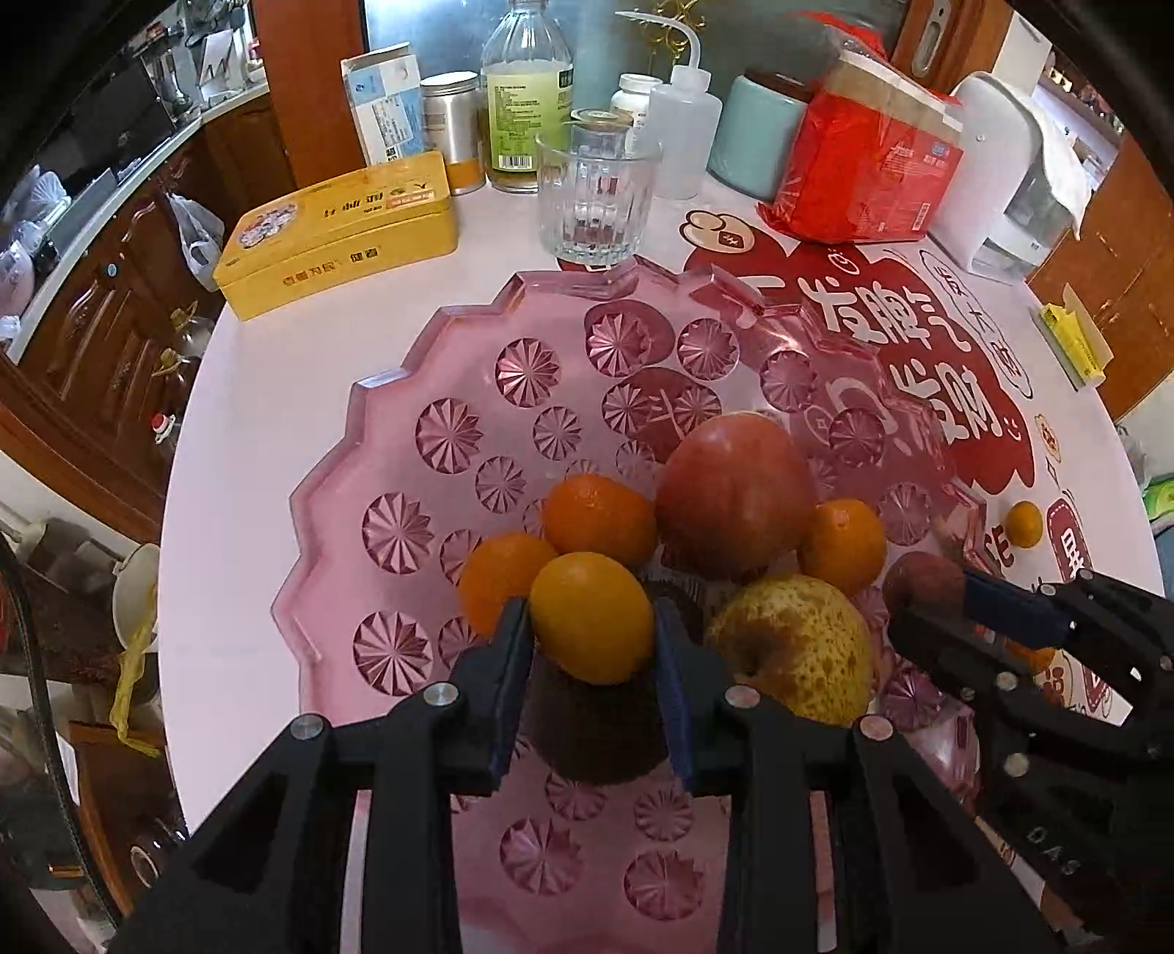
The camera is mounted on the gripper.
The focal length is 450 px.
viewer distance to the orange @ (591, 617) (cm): 10.6
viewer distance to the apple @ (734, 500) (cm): 14.8
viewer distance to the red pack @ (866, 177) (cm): 25.8
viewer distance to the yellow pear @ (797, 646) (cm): 12.4
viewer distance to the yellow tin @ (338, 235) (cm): 23.2
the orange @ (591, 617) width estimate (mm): 31
